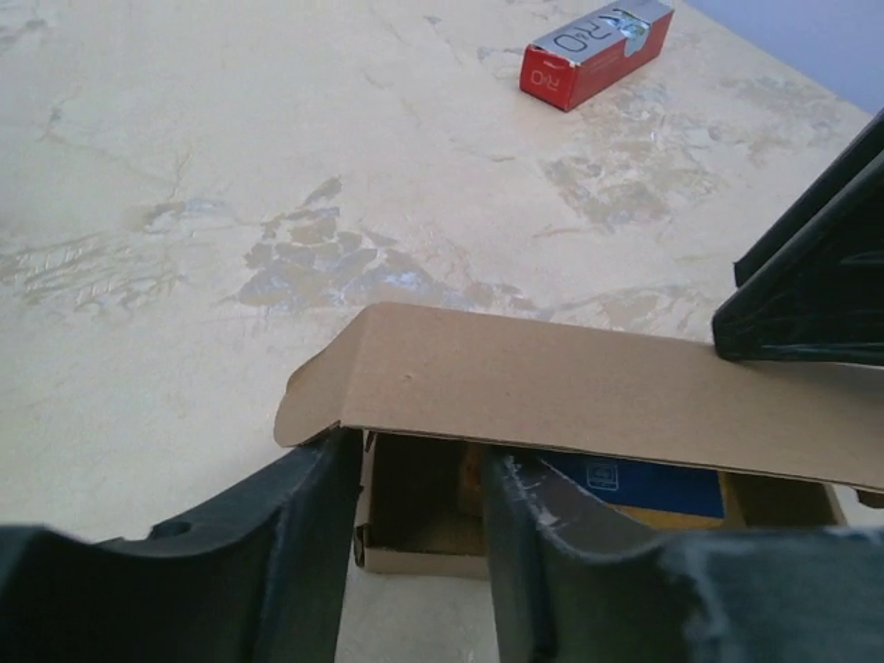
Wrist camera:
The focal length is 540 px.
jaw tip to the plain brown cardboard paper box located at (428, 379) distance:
1 inch
